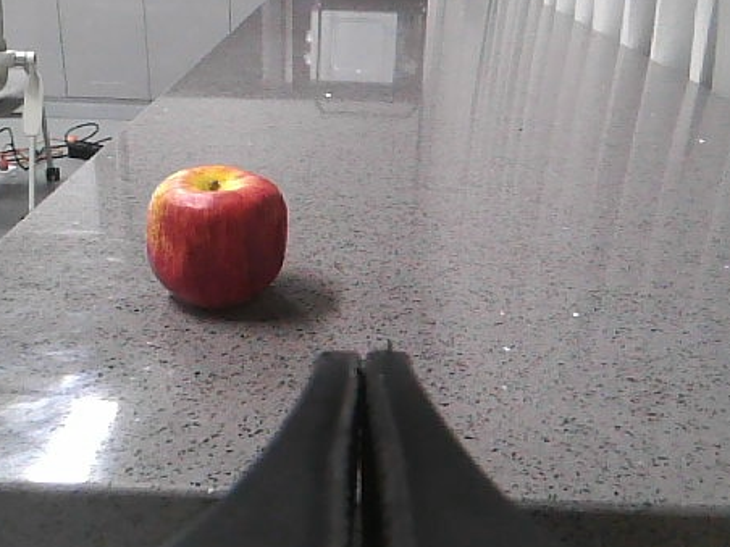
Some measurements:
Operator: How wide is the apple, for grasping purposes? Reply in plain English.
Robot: It's about 69 mm across.
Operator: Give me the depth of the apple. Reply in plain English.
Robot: The depth is 385 mm.
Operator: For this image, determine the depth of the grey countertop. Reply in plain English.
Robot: It's about 499 mm away.
